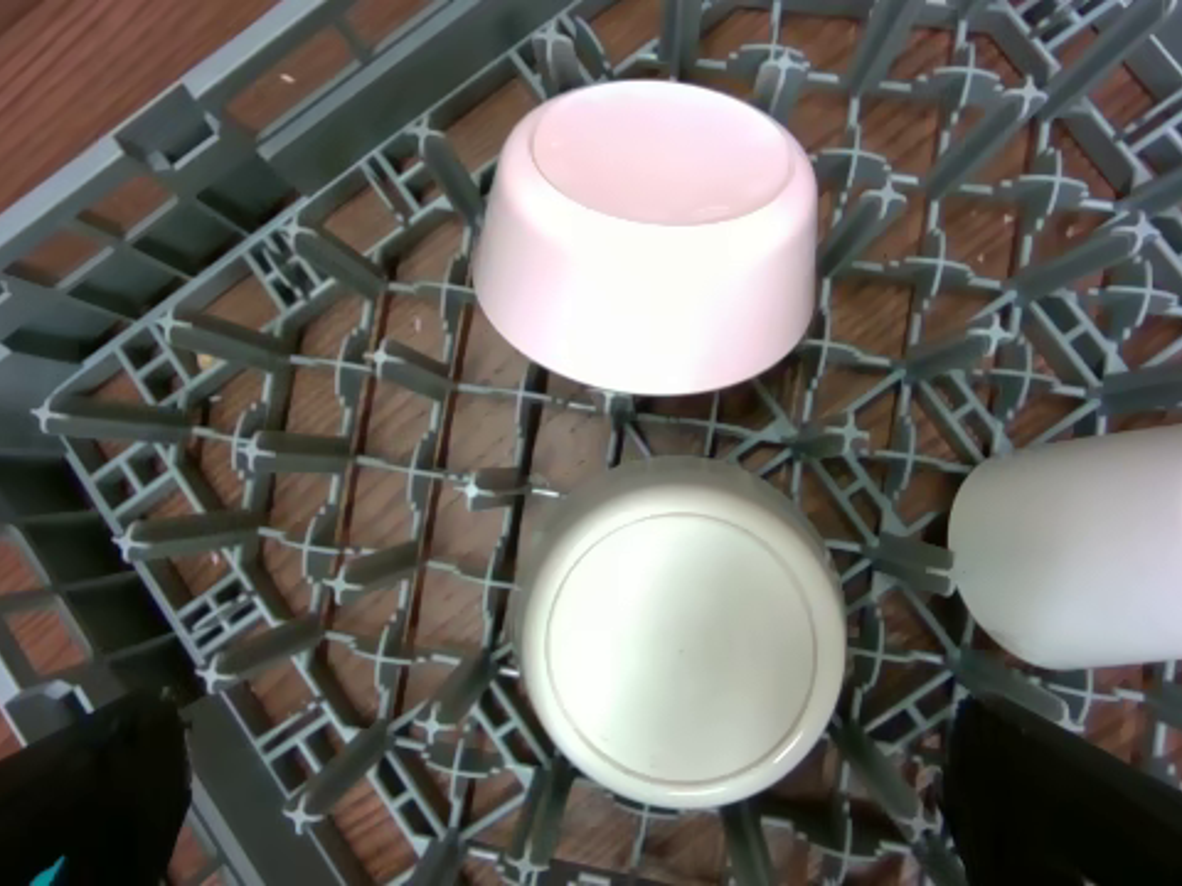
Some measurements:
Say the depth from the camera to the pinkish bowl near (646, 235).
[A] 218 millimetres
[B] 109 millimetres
[A] 218 millimetres
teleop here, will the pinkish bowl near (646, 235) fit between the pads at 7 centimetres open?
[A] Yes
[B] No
[B] No
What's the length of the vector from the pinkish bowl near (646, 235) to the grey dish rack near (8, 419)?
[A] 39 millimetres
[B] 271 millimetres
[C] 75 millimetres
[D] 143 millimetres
[B] 271 millimetres
